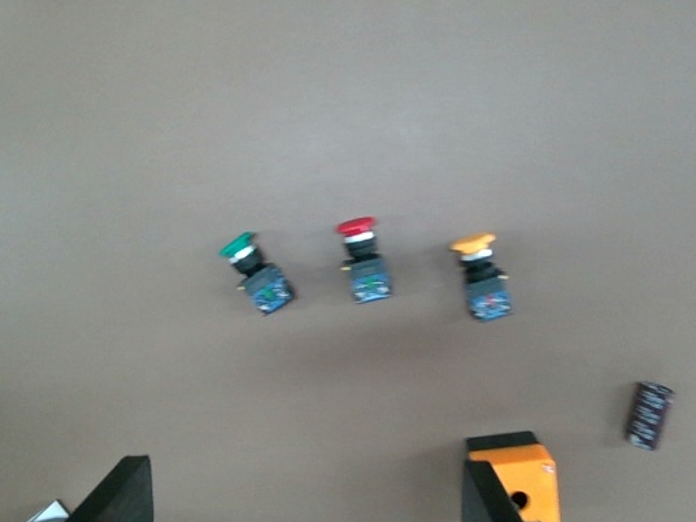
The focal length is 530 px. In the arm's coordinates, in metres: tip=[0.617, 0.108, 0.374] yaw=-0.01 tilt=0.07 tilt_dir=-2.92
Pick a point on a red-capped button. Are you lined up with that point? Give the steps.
Red-capped button: at (358, 226)
Where the gripper would land: (357, 294)
Gap right in the image ≈ 0.002 m
Gap up in the image ≈ 0.065 m
Image right, in the arm's axes = (cos(yaw), sin(yaw)) = (cos(-0.01), sin(-0.01)) = (1.000, -0.010)
Image up, in the arm's axes = (-sin(yaw), cos(yaw)) = (0.010, 1.000)
Move = gap right × image right + gap up × image up = 0.002 × (1.000, -0.010) + 0.065 × (0.010, 1.000) = (0.003, 0.065) m
New position = tip + move = (0.617, 0.108) + (0.003, 0.065) = (0.620, 0.173) m
Length of the move = √(0.003² + 0.065²) = 0.065 m
Lined up (within 0.02 m)? 0.065 ≥ 0.02, so no
